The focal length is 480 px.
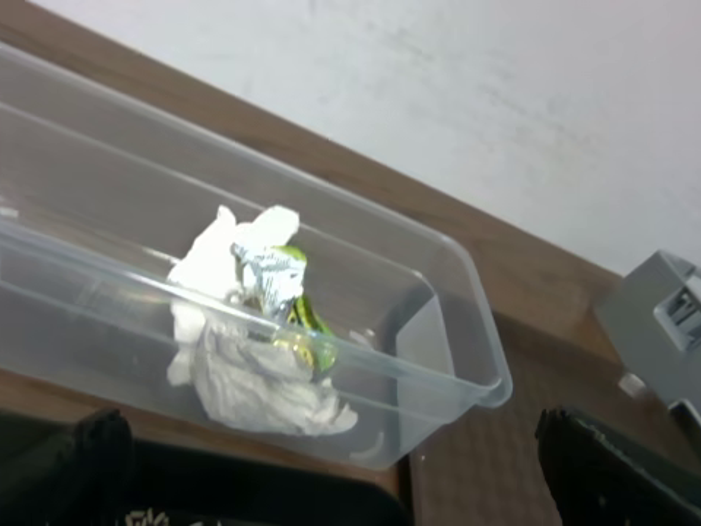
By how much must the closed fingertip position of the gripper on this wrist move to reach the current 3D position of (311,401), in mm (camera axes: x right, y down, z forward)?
(-15, 34, 138)

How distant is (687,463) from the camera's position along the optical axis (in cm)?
42.5

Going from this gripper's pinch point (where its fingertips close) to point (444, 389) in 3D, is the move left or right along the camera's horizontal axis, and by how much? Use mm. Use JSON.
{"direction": "right", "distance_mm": 47}

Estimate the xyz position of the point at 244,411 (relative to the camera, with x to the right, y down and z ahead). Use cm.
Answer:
(-5.4, 7.5, 23.9)

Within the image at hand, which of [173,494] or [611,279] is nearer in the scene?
[173,494]

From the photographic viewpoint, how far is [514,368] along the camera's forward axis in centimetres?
42.1

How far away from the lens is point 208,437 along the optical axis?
24.6cm

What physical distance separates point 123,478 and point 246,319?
9.8 centimetres

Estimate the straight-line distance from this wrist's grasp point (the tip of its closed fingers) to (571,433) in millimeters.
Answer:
45

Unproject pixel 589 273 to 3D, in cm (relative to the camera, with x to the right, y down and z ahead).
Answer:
(33.8, 1.6, 68.4)

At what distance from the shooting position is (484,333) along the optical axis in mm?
267

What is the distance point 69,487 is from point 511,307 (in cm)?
48.3

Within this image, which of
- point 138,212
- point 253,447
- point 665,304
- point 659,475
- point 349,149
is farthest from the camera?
point 349,149

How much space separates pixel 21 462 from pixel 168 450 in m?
0.145

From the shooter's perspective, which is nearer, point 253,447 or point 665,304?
point 253,447

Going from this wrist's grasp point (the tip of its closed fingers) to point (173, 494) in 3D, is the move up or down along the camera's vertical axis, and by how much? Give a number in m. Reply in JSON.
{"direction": "down", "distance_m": 0.071}

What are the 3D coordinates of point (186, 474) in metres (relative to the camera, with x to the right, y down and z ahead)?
(-0.073, 0.093, 0.206)

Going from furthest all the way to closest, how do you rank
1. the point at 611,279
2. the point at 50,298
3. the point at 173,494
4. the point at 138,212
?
the point at 611,279 → the point at 138,212 → the point at 173,494 → the point at 50,298

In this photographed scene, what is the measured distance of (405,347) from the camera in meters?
0.336

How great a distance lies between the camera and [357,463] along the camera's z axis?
0.274 m

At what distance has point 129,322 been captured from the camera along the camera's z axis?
19.4 cm

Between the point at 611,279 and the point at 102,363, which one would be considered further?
the point at 611,279

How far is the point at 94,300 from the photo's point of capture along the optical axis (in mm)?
185

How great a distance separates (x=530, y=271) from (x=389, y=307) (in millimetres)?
313

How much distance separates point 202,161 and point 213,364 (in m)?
0.128

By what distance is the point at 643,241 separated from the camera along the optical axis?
69.6 centimetres

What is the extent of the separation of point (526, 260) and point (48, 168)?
0.528 m
